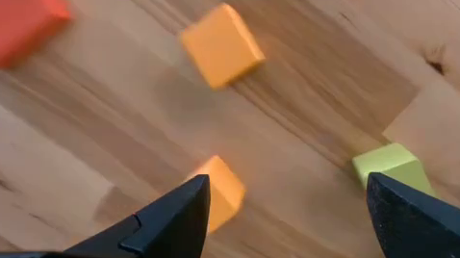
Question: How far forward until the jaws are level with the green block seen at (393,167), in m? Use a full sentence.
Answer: For the fingertips to be even with the green block seen at (393,167), the arm must advance 0.045 meters.

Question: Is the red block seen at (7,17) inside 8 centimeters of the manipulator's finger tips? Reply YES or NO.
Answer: NO

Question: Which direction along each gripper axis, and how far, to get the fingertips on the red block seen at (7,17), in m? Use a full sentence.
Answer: Using the gripper's own axes, the move from the fingertips to the red block seen at (7,17) is 0.152 meters to the left, 0.055 meters up and 0.086 meters forward.

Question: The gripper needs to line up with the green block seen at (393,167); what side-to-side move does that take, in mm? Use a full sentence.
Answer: Centering the tool tip on the green block seen at (393,167) calls for a sideways translation of 55 millimeters to the right.

